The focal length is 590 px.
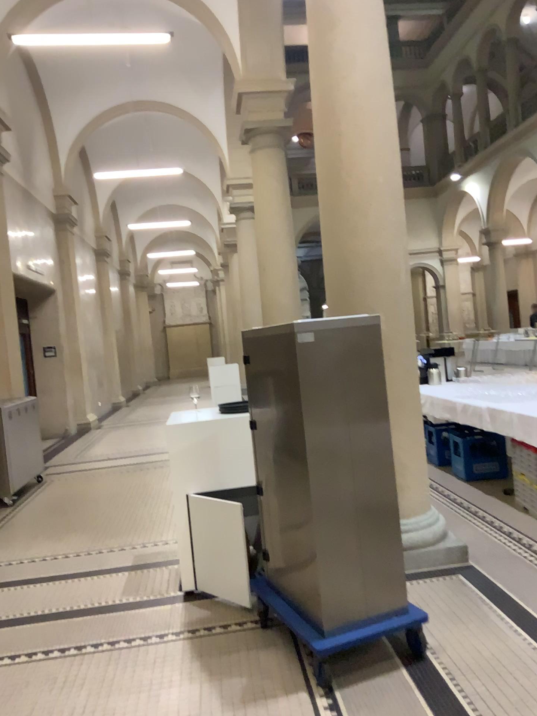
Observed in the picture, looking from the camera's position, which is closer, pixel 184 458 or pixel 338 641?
pixel 338 641

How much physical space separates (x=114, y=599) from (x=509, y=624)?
215cm

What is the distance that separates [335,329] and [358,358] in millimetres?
155

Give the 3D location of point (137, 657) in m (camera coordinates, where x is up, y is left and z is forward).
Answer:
(-1.40, 0.61, 2.77)

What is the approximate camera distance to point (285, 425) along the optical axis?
8.46ft

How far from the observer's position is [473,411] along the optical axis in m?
4.83

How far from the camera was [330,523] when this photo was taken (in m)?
2.45

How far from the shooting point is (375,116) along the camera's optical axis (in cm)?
353

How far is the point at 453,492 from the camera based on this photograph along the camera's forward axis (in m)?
4.75

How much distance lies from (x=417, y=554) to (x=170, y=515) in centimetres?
224

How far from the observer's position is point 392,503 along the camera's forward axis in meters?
2.59

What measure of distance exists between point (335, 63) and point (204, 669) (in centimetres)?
334

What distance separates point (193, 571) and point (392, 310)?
195 cm

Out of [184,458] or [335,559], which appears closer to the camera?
[335,559]

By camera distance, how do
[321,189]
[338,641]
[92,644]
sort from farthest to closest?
[321,189] > [92,644] > [338,641]

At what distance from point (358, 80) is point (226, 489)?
2.53 metres

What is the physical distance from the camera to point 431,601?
3058 millimetres

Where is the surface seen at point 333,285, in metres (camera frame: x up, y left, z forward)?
(0.44, -0.39, 3.61)

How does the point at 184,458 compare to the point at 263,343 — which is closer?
the point at 263,343

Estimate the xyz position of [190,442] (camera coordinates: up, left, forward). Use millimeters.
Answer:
(-483, 449, 3401)

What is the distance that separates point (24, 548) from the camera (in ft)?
15.3

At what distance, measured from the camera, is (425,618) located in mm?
2853

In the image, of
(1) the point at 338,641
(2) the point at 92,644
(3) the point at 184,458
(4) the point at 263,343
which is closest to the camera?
(1) the point at 338,641
